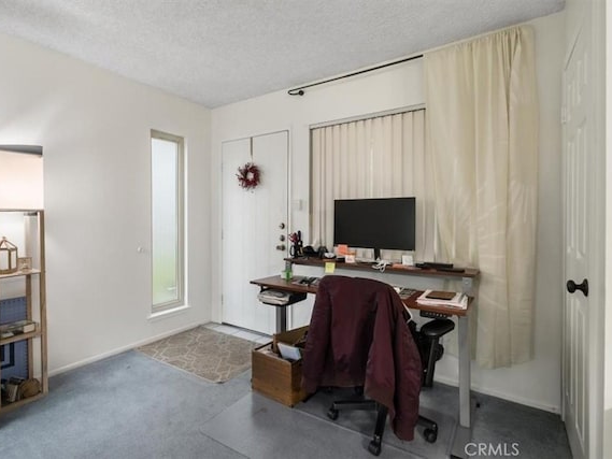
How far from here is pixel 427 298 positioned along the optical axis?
2.24 metres

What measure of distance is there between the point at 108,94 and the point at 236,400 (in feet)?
9.89

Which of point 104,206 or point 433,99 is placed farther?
point 104,206

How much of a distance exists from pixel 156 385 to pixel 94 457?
31.0 inches

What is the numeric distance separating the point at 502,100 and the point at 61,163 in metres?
3.56

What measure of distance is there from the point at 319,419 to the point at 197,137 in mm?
3344

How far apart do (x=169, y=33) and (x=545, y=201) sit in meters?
3.02

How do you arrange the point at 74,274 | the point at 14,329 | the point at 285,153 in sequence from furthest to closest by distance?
the point at 285,153 > the point at 74,274 > the point at 14,329

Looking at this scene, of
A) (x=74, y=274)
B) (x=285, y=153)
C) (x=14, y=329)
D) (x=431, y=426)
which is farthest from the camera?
(x=285, y=153)

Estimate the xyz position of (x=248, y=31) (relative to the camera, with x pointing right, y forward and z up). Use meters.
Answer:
(-0.43, 2.44, 1.49)

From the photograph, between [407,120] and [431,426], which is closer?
[431,426]

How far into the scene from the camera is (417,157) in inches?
109

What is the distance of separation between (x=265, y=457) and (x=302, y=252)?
174 centimetres

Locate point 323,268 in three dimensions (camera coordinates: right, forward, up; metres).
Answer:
(0.17, 3.24, -0.38)

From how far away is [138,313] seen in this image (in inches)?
134

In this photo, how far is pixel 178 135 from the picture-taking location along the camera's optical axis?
3.80 metres

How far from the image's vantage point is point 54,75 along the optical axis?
8.94ft

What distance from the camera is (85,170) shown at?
294 cm

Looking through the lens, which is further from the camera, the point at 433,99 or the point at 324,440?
the point at 433,99

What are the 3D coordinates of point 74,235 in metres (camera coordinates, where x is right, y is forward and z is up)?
(-2.09, 2.88, -0.06)

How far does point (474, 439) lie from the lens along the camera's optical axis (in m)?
2.02

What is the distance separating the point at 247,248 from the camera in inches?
153

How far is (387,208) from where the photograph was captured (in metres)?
2.67
